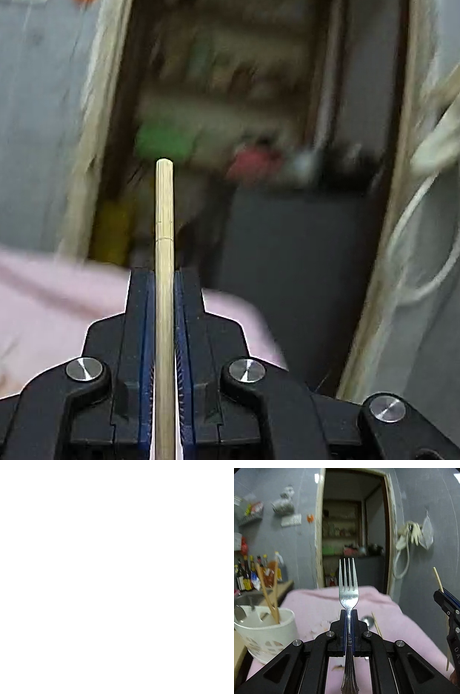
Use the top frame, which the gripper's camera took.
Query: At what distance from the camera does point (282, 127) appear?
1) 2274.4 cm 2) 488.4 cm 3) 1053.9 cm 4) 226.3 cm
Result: 4) 226.3 cm
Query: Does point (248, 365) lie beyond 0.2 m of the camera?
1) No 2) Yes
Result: 1) No
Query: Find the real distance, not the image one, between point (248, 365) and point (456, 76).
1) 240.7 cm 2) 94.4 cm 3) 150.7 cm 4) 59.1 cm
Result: 2) 94.4 cm
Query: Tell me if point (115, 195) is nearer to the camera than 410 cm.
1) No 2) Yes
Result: 2) Yes
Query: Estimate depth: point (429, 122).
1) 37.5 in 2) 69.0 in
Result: 1) 37.5 in
